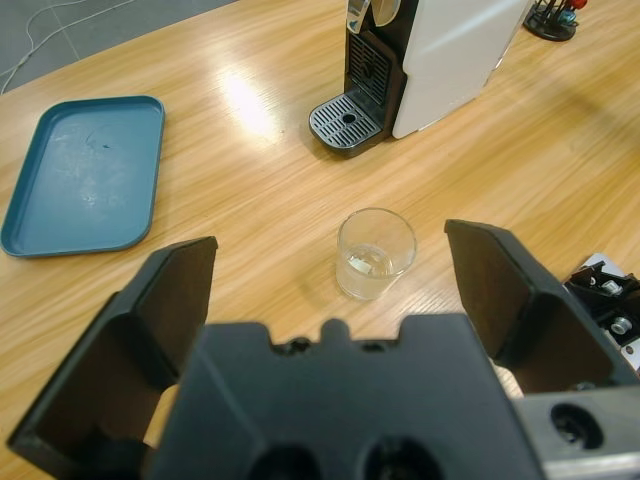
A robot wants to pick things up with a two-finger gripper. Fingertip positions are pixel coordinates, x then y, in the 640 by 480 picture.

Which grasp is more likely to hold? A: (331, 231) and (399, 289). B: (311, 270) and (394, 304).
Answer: A

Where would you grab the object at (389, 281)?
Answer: [[332, 232], [415, 268]]

